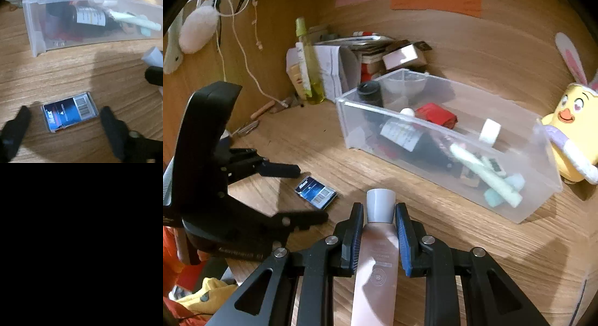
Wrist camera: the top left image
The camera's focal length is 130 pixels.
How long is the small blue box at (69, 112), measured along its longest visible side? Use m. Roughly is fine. ~0.05 m
